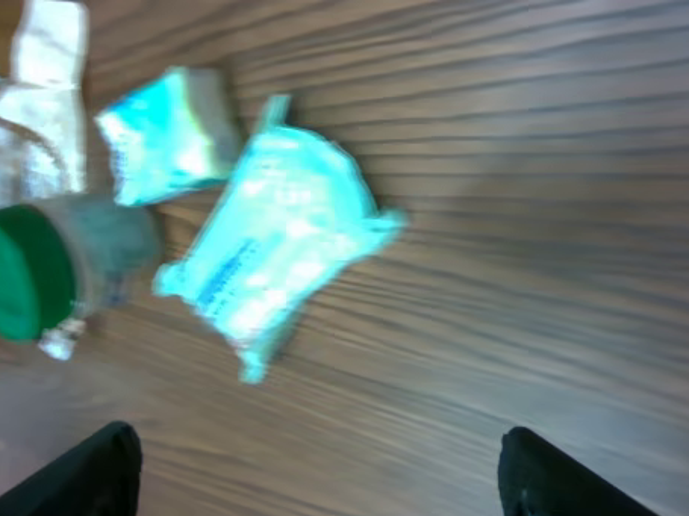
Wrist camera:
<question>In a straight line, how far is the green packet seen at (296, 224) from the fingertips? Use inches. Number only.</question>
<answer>5.1</answer>
